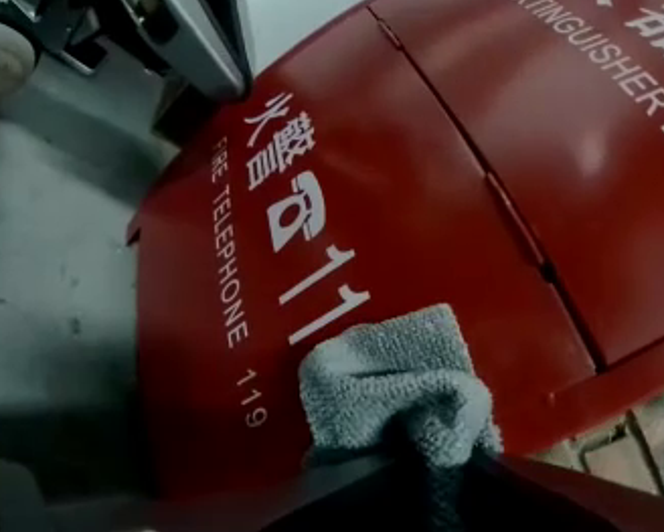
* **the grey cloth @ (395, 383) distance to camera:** 9.9 cm.
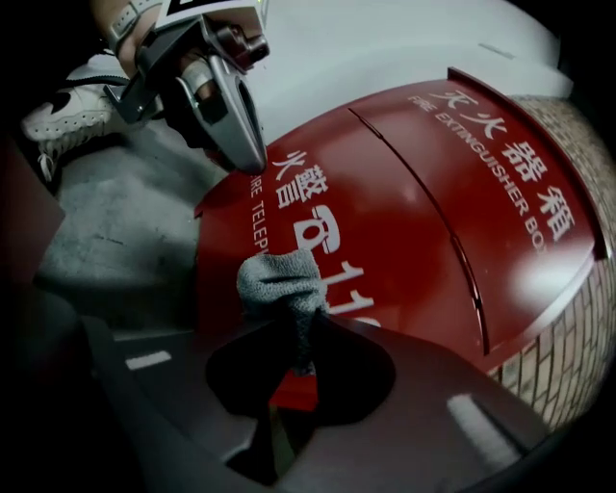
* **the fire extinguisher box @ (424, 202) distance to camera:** 9.1 cm.
